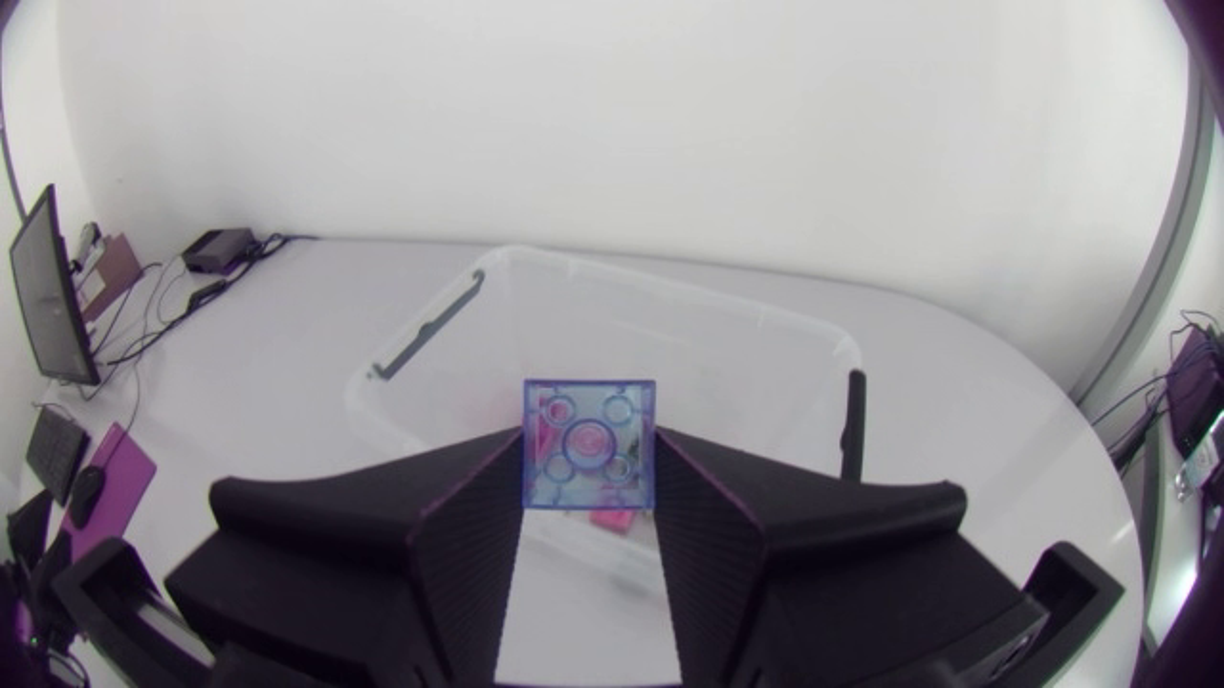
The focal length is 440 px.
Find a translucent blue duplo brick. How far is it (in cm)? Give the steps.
Position in the image: (588, 444)
Edges: (589, 381), (589, 511)
Size in the image = 511 - 381 = 130 px
Actual size ~ 3.2 cm
Depth = focal length * actual size / size in the image = 440 * 3.2 / 130 = 10.8 cm
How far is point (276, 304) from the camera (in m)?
0.601
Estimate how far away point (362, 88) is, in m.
0.542
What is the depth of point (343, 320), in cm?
56.2
